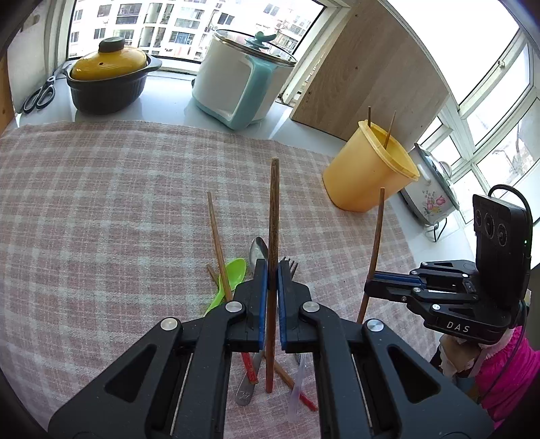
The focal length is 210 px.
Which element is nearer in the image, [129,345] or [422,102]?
[129,345]

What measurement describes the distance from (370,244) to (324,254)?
12.9 cm

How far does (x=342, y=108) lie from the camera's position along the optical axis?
484 millimetres

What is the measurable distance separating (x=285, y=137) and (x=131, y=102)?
32.0cm

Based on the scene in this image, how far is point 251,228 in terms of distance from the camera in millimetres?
263

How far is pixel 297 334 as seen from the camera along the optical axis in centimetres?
6.8

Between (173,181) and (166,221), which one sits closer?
(166,221)

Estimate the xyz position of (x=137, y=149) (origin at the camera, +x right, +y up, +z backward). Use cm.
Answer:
(-18.7, 9.0, -23.9)

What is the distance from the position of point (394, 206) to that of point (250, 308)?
1.859ft

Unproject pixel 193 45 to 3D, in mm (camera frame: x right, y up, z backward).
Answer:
(-192, 415, -364)

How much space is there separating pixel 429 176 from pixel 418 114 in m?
0.265

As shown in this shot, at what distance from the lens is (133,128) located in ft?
0.826

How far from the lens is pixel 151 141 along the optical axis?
0.839ft

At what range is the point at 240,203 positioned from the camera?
275 millimetres

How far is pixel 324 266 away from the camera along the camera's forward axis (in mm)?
284

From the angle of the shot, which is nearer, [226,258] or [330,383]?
[330,383]

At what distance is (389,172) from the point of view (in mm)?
275
